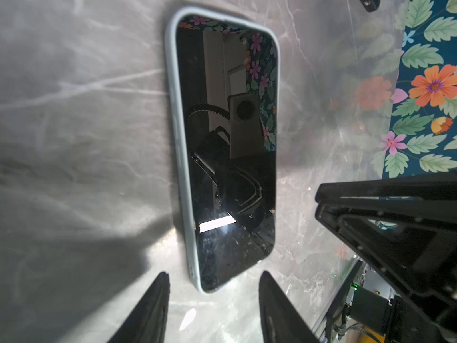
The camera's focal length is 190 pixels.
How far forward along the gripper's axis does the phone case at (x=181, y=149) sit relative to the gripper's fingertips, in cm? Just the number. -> 3.5
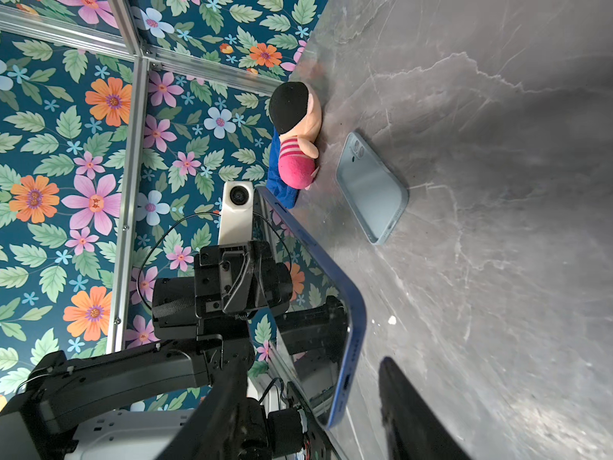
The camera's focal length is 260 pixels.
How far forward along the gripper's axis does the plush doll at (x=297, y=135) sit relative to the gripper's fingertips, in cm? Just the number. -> 42.3
